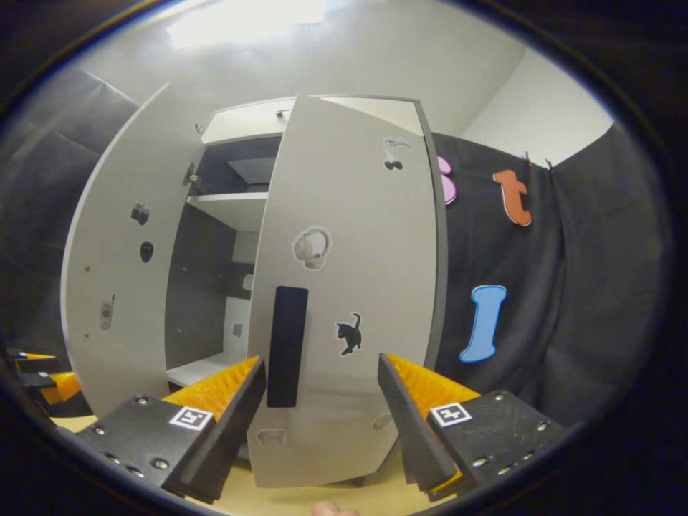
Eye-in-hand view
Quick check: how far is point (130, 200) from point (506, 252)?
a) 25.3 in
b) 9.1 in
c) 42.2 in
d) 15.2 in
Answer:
c
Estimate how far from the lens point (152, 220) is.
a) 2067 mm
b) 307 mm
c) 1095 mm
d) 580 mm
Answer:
b
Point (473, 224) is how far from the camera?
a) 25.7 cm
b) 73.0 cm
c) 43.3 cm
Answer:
b
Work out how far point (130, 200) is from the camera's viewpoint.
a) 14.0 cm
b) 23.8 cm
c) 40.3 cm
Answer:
b
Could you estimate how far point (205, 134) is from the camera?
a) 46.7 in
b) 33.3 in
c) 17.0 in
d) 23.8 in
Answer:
c
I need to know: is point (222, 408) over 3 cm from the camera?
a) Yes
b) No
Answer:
a
